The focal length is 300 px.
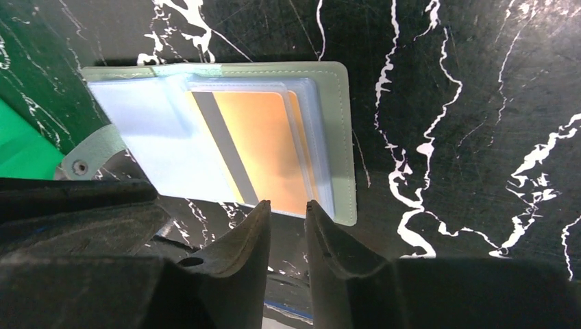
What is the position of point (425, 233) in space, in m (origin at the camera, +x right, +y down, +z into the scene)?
(0.078, 0.038, 0.171)

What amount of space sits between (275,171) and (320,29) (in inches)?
3.42

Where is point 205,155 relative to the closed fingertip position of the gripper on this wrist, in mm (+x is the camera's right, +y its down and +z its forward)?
(-47, -25, 42)

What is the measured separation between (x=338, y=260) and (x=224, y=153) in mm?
124

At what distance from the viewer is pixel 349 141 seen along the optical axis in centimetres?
14.1

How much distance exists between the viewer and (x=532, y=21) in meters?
0.089

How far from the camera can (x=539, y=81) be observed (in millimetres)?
99

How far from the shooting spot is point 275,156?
168 millimetres

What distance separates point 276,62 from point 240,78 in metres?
0.020

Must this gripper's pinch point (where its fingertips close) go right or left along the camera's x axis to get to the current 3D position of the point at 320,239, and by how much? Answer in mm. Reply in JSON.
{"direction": "right", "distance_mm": 17}

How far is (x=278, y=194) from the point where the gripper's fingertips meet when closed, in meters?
0.042

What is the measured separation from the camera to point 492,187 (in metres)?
0.134

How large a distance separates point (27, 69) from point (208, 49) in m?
0.159

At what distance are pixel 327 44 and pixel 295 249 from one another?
0.170m

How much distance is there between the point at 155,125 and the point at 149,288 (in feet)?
0.562

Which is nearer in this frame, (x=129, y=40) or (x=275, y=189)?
(x=129, y=40)

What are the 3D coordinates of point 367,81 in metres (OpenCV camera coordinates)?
(0.031, -0.035, 0.121)

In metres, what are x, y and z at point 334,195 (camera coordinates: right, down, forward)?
(0.025, 0.016, 0.175)

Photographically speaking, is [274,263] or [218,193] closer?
[218,193]

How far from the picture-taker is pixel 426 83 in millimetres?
113

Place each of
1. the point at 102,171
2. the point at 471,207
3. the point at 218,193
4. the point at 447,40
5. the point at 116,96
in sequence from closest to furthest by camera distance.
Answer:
the point at 447,40 < the point at 471,207 < the point at 116,96 < the point at 218,193 < the point at 102,171

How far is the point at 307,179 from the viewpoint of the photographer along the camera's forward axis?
0.564 feet

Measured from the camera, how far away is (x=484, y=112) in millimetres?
113

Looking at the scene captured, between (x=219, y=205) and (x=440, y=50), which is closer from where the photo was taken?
(x=440, y=50)

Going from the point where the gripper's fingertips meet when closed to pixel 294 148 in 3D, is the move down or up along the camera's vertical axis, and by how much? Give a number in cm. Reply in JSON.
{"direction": "up", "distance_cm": 2.8}

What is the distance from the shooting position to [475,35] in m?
0.097

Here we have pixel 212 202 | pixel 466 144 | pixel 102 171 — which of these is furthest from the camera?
pixel 102 171
